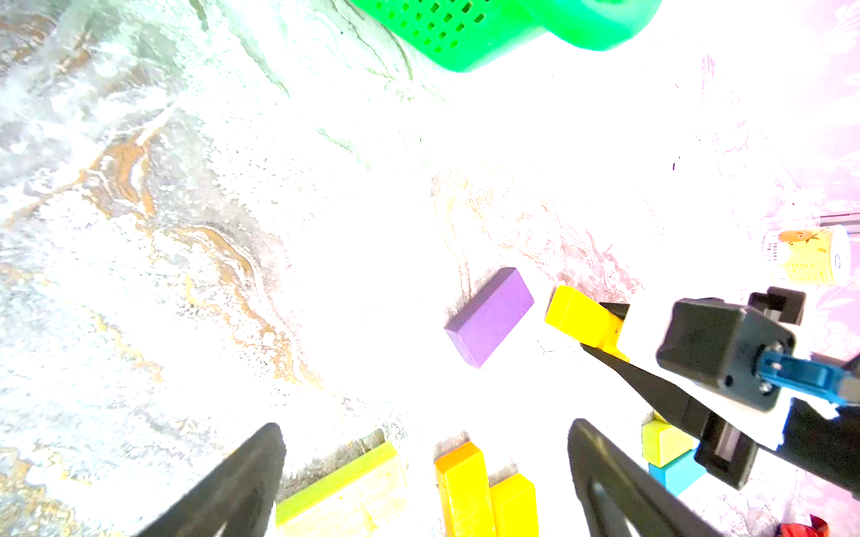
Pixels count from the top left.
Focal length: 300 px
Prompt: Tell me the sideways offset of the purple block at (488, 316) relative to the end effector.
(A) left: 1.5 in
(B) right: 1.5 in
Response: B

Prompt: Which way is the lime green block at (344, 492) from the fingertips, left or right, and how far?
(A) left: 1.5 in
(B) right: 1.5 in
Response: A

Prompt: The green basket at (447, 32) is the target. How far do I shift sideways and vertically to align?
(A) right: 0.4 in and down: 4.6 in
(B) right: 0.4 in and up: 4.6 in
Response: B

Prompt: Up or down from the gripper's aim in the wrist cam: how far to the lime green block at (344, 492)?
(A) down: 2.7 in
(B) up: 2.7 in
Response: A

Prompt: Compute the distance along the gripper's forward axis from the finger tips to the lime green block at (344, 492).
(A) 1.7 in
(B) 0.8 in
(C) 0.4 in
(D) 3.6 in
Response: B

